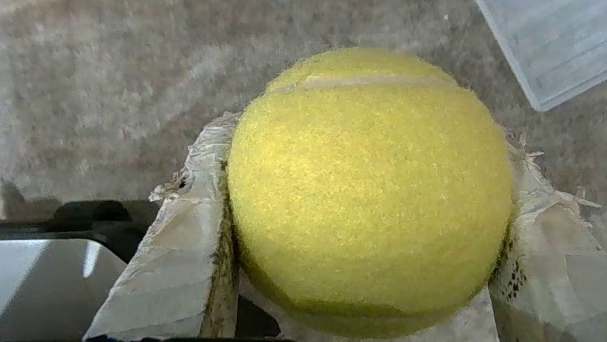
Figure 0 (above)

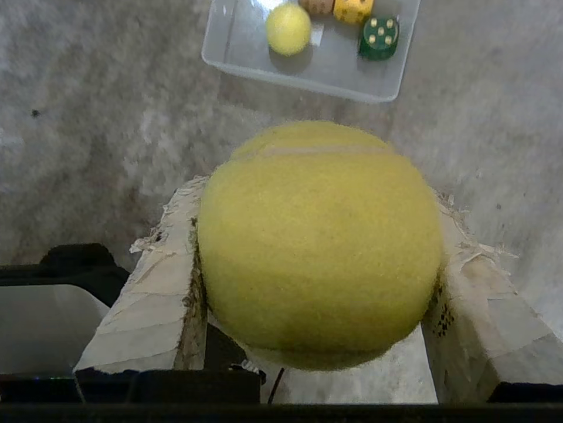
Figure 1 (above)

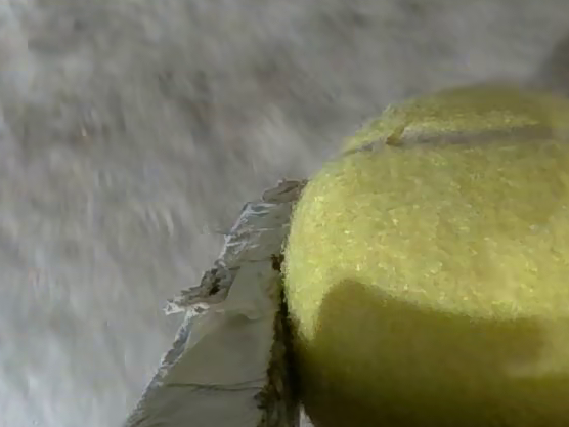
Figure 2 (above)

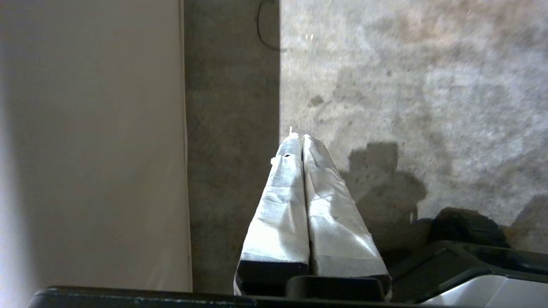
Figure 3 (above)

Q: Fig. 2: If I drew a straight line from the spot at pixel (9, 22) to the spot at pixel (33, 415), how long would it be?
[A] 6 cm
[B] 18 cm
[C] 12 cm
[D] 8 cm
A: [B]
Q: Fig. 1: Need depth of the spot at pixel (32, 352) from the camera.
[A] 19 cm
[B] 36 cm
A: [B]
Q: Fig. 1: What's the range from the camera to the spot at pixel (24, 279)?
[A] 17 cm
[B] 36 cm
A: [B]
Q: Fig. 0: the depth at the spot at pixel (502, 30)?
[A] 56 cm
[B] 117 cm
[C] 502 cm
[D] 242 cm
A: [A]
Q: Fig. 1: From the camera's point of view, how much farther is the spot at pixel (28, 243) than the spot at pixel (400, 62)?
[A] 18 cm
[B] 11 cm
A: [B]
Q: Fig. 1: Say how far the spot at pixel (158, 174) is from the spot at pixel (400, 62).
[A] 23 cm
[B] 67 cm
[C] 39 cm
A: [C]
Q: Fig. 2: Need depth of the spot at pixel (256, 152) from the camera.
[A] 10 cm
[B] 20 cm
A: [B]
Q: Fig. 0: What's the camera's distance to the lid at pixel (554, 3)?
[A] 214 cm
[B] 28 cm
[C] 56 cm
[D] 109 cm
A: [C]
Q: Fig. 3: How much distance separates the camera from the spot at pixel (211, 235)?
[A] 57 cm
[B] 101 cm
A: [A]
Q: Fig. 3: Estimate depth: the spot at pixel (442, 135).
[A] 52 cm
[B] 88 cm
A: [A]
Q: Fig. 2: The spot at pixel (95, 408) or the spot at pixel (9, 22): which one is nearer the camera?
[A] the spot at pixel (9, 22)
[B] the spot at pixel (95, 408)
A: [A]
